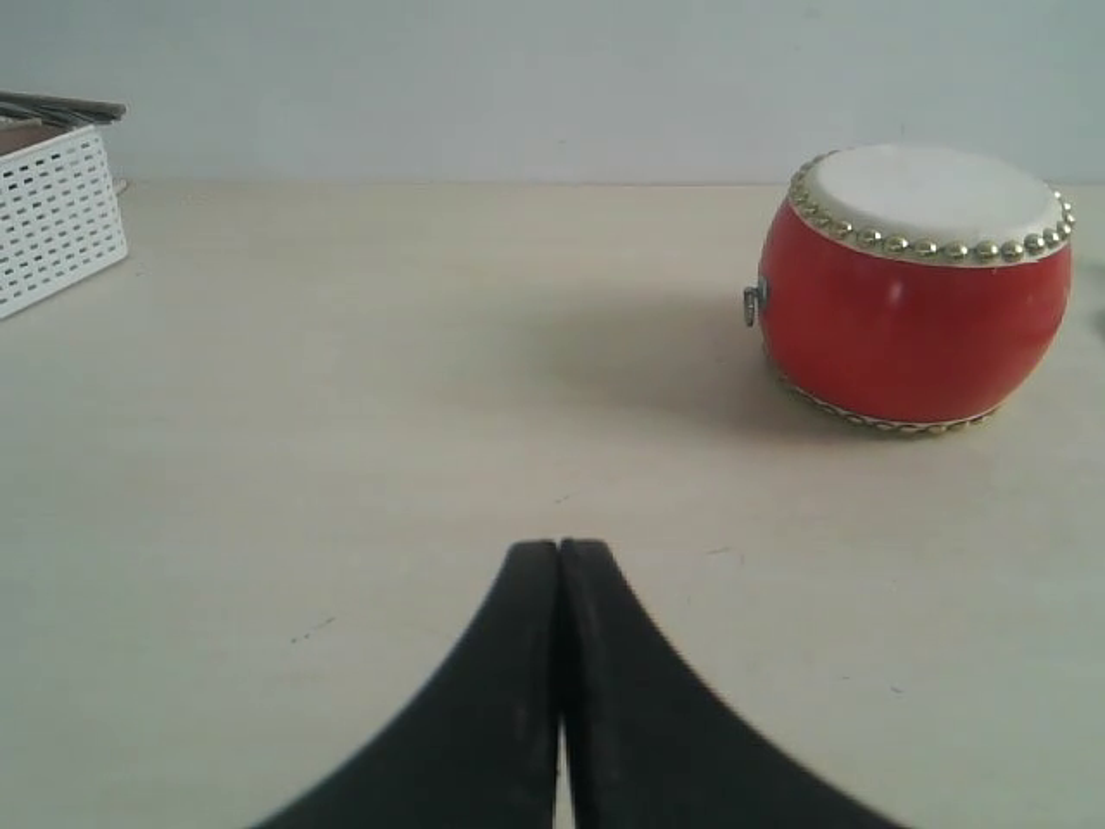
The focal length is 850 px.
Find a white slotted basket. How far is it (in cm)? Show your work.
Location: (63, 234)
Edge pixels: (32, 145), (65, 287)
Apparent size = √((65 − 32)² + (287 − 145)²) = 146 px
True size ≈ 8.8 cm
Depth = focal length × true size / apparent size = 850 × 8.8 / 146 = 51.2 cm
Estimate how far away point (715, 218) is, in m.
0.618
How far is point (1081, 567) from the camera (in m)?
0.344
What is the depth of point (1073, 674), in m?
0.304
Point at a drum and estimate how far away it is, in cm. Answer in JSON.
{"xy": [907, 301], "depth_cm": 36.3}
